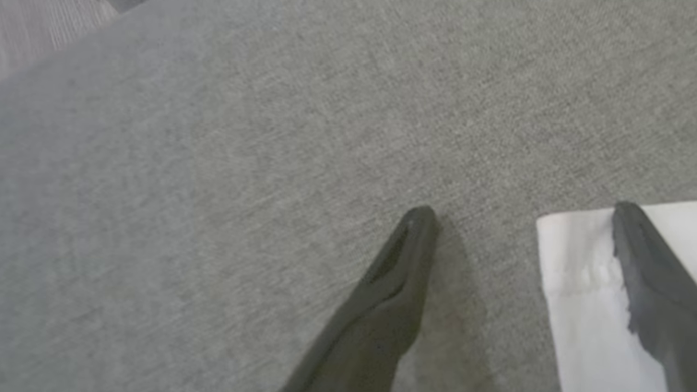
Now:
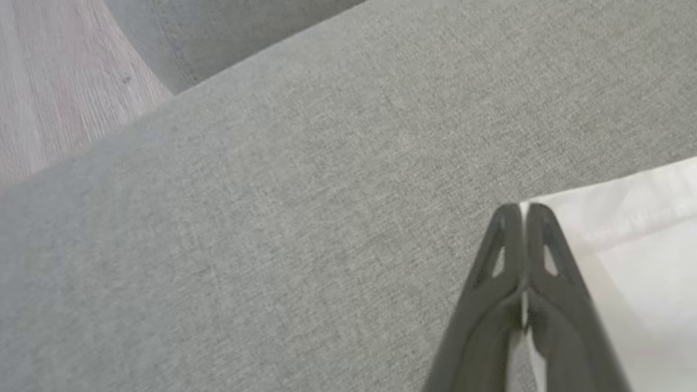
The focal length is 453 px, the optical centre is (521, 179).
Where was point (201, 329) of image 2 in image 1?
out of view
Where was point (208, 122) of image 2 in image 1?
[113, 76]
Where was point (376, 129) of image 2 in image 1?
[352, 107]
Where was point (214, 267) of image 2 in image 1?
[101, 313]
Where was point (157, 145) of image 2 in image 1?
[42, 107]
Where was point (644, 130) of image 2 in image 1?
out of view
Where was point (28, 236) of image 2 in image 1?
out of view
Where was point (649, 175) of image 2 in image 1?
out of view
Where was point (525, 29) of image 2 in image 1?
out of view
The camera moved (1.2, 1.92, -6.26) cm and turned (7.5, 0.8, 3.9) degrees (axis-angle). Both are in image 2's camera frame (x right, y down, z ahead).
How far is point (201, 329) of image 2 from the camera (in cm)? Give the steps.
In image 1: out of view, so can't triangulate
Depth by eye ≈ 14.8 cm
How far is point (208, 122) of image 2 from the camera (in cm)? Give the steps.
In image 1: (113, 76)
Lens distortion: too large to triangulate
Depth by eye ≈ 18.9 cm
